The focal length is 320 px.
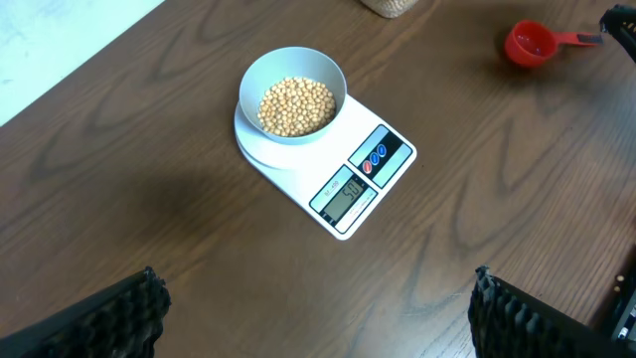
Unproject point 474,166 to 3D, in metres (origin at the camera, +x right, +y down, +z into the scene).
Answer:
(0.202, -0.017, 0.420)

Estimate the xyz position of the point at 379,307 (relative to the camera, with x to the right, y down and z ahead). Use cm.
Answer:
(6.8, 14.7, 36.7)

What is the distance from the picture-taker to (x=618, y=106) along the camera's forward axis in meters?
0.446

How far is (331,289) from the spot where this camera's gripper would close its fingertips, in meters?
0.294

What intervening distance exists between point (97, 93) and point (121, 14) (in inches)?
5.07

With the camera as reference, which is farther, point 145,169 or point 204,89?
point 204,89

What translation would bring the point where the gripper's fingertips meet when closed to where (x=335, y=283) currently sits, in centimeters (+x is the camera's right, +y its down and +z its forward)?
(1.9, 8.8, 28.1)

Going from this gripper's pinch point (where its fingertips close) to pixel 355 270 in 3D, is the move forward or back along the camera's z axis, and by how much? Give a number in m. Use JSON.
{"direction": "forward", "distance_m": 0.285}

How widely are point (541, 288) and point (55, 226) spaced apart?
0.596 m

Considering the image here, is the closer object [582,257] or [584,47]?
[582,257]

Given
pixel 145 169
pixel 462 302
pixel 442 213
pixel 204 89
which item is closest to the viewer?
pixel 462 302

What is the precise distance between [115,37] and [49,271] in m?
0.353

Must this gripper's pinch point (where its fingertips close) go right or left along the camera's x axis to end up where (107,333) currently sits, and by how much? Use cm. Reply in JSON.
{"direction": "left", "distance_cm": 4.6}

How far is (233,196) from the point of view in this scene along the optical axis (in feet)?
1.354

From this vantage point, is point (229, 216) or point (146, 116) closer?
point (229, 216)

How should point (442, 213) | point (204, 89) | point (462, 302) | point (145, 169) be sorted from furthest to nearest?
point (204, 89), point (145, 169), point (442, 213), point (462, 302)

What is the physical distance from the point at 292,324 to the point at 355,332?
7.1cm

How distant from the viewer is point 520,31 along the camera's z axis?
0.457 metres

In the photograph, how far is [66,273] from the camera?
384 millimetres

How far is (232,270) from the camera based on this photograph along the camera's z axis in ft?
1.255

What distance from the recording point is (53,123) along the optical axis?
45.2cm

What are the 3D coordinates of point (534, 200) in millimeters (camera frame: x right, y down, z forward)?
(271, 27, 404)

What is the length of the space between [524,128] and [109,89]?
23.30 inches

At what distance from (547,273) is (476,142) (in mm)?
179

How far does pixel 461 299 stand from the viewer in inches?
14.49

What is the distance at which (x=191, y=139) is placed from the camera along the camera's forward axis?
1.443 feet

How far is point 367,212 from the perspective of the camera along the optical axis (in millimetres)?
388
